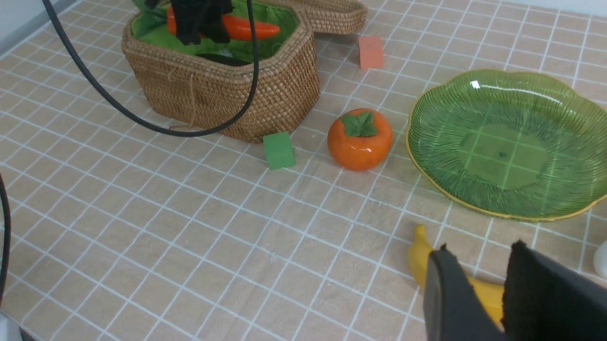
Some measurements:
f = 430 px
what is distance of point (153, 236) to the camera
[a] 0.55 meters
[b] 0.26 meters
a
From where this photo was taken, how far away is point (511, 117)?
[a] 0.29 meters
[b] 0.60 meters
b
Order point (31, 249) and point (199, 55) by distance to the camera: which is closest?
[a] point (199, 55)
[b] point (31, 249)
b
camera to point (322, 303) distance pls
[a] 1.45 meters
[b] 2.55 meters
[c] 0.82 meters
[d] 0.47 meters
d
